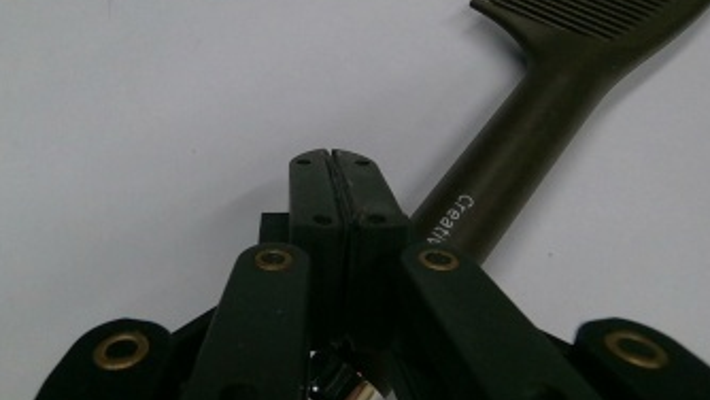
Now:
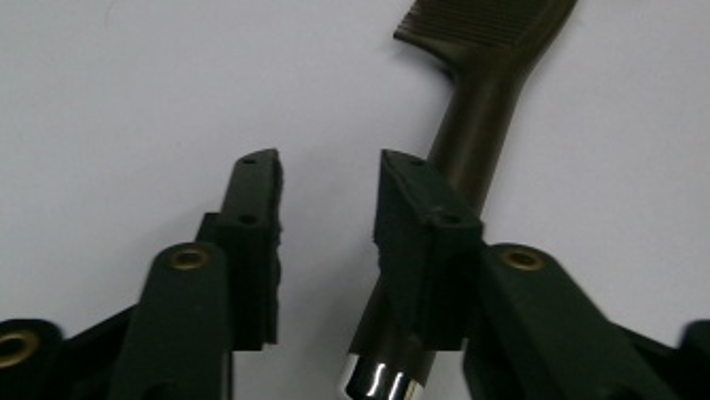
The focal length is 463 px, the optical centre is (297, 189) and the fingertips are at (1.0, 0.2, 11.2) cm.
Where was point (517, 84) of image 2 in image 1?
[604, 83]
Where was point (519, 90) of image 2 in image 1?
[606, 90]
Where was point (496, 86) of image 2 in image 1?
[571, 83]
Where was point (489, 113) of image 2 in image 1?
[552, 114]
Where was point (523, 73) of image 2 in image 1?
[618, 71]
